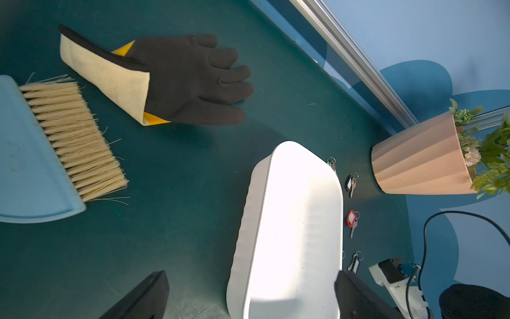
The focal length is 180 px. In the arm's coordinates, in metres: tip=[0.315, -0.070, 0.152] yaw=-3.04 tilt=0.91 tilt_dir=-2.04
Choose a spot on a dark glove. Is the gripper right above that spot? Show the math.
Dark glove: at (169, 79)
Spot straight below the gripper: (184, 243)
Gap right in the image ≈ -0.039 m
Gap up in the image ≈ 0.175 m
Image right, in the arm's axes = (cos(yaw), sin(yaw)) = (cos(-3.04), sin(-3.04)) = (-0.995, -0.101)
Image up, in the arm's axes = (-sin(yaw), cos(yaw)) = (0.101, -0.995)
Move = gap right × image right + gap up × image up = -0.039 × (-0.995, -0.101) + 0.175 × (0.101, -0.995) = (0.056, -0.170) m
New position = tip + move = (0.315, -0.070) + (0.056, -0.170) = (0.371, -0.240) m
Length of the move = √(0.056² + (-0.170)²) = 0.179 m
Lined up (within 0.02 m)? 0.179 ≥ 0.02, so no
